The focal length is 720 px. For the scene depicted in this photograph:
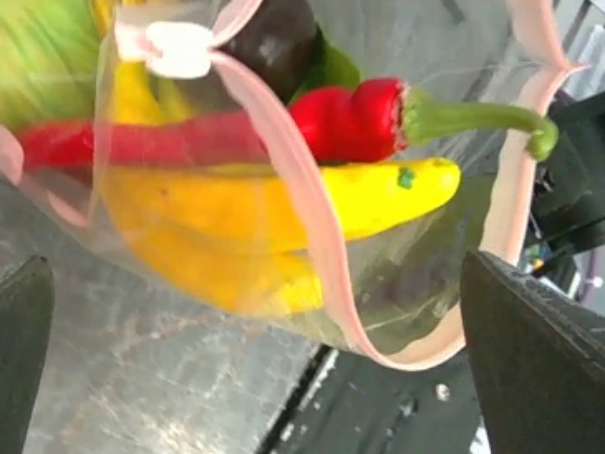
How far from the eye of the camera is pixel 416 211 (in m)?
0.23

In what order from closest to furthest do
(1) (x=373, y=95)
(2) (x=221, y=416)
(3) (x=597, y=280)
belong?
(1) (x=373, y=95)
(2) (x=221, y=416)
(3) (x=597, y=280)

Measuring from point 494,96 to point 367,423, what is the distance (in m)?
0.28

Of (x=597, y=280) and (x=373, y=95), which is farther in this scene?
(x=597, y=280)

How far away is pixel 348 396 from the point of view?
17.86 inches

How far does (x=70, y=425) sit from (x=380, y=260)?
22.4 centimetres

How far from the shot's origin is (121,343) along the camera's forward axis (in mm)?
404

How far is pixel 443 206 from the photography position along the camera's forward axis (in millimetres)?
238

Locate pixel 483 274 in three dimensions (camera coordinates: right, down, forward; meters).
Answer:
(0.033, 0.009, 0.136)

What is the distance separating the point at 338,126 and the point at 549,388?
122mm

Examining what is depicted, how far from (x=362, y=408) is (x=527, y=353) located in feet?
1.16

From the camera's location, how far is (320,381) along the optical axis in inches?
17.67

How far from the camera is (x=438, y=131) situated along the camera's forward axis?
209mm

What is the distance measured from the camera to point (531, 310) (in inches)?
4.41

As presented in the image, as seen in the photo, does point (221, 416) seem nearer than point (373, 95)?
No

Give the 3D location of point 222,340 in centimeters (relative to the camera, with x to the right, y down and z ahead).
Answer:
(-4.8, 6.7, 43.2)

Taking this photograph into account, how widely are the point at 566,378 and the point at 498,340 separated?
27mm

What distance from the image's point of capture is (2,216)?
0.40 metres

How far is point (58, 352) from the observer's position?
38.8cm

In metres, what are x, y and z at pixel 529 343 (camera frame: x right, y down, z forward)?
(0.034, 0.018, 0.113)

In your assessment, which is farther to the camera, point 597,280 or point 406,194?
point 597,280

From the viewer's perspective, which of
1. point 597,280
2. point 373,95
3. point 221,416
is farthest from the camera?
point 597,280

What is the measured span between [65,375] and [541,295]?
0.32 metres
